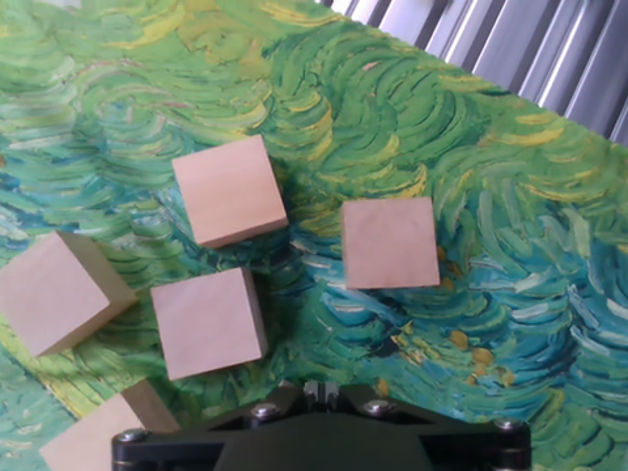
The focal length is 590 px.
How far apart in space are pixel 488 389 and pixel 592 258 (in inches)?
4.92

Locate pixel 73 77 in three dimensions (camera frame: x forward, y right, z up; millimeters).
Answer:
(443, -177, 116)

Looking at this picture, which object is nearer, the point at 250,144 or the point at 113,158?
the point at 250,144

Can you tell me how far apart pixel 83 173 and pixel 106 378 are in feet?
0.48

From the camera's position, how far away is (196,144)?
0.44 m

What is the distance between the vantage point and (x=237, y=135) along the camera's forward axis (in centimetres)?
44.2

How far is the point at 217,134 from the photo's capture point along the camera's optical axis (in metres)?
0.44

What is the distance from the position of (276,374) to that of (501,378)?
164 millimetres

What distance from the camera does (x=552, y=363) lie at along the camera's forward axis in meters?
0.43

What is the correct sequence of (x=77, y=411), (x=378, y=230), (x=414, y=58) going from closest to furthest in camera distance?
1. (x=378, y=230)
2. (x=77, y=411)
3. (x=414, y=58)

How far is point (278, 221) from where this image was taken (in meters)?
0.39

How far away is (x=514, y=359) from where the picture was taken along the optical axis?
432 millimetres

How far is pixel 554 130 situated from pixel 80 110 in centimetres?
35.5

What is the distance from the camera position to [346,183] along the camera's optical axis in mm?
437

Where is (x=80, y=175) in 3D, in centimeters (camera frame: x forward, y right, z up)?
(43.3, -16.8, 4.3)

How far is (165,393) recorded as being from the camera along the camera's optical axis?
0.42m

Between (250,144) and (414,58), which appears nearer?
(250,144)

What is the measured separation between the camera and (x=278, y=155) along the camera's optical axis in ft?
1.45

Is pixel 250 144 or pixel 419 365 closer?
pixel 250 144

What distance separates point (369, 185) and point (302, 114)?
74mm

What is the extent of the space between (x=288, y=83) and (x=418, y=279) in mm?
181

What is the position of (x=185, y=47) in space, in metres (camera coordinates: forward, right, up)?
(0.447, -0.097, 0.141)

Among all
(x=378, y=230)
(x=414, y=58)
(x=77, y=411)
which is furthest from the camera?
(x=414, y=58)
